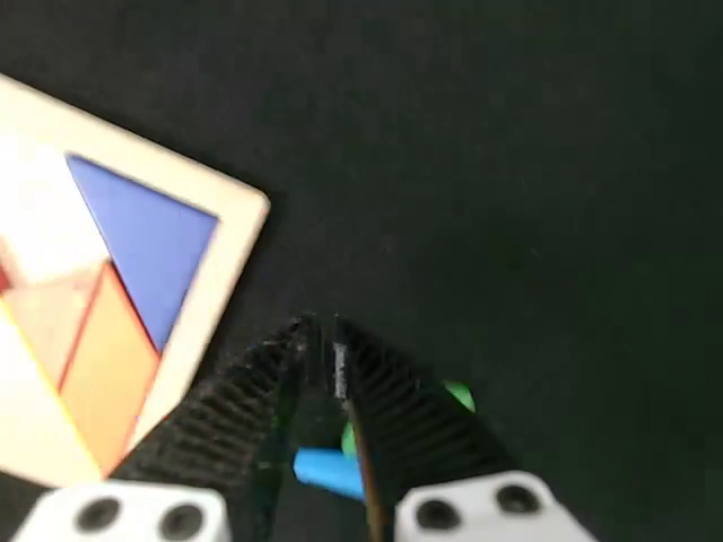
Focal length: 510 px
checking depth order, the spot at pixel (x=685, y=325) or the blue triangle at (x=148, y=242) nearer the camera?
the blue triangle at (x=148, y=242)
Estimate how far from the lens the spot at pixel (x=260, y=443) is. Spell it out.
eighty-nine millimetres
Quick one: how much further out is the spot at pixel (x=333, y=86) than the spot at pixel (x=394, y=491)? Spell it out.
seventy-eight millimetres
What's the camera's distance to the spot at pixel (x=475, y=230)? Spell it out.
one hundred seventy-three millimetres
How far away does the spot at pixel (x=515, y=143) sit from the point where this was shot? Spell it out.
one hundred sixty-seven millimetres
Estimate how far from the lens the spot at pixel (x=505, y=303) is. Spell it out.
one hundred eighty millimetres
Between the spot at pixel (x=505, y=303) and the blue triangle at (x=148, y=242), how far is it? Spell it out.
one hundred twenty-one millimetres
